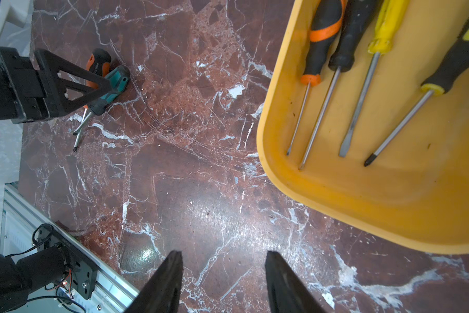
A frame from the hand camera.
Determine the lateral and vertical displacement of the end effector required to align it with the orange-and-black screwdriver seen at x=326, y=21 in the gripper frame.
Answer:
right: 9.4 centimetres, then up: 12.0 centimetres
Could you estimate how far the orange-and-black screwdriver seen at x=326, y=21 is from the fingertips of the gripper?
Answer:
20.4 centimetres
